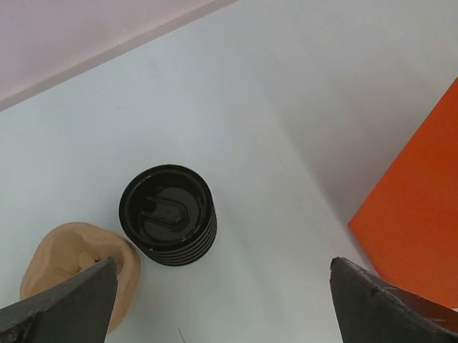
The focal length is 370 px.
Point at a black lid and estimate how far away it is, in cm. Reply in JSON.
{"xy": [167, 215], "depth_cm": 36.5}
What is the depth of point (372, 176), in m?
0.415
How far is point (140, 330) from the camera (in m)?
0.390
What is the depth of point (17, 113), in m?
0.492
